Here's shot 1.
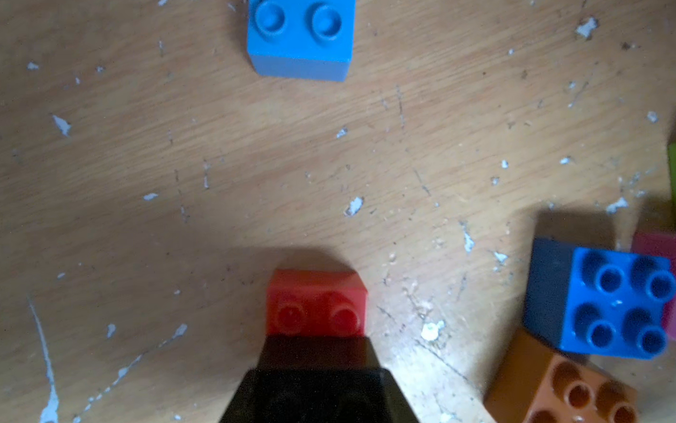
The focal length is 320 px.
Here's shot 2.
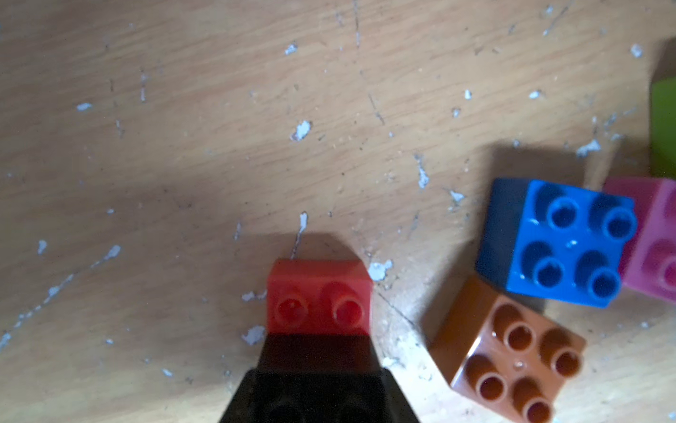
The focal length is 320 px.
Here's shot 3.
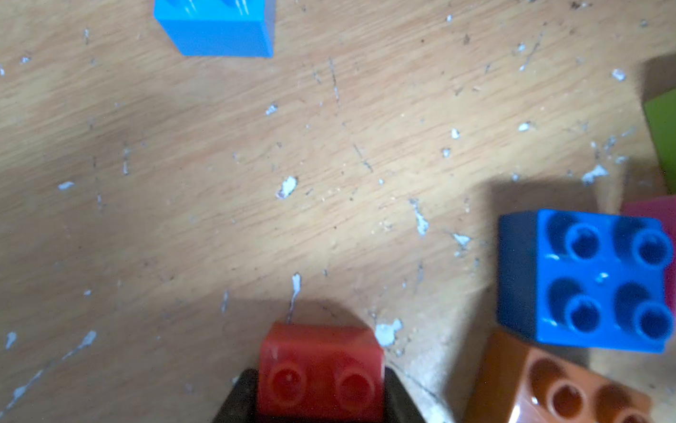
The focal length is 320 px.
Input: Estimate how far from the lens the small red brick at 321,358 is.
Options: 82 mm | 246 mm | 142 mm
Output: 82 mm
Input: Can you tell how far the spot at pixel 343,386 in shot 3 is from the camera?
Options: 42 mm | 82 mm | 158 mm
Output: 82 mm
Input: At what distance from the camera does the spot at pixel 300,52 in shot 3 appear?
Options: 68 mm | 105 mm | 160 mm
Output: 105 mm
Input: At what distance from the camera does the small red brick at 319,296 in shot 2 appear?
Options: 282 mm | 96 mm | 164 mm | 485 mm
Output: 96 mm
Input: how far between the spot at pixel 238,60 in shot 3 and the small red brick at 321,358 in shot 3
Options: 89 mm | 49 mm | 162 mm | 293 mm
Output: 89 mm
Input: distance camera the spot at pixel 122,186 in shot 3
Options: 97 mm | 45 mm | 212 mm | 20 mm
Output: 97 mm
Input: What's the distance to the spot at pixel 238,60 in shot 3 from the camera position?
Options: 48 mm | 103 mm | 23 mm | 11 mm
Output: 103 mm
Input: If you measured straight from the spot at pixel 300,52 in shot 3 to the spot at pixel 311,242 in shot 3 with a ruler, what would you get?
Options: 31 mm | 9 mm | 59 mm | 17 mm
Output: 59 mm
